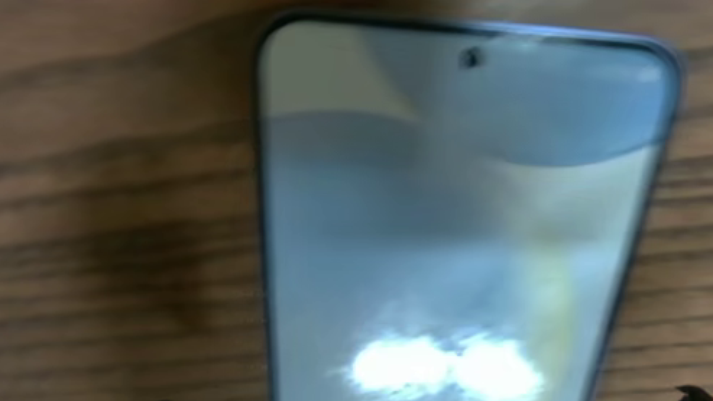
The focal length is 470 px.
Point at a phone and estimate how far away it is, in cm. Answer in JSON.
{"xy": [460, 139], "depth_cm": 8.6}
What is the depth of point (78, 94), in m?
0.089
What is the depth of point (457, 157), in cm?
8.8
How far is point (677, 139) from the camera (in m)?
0.095
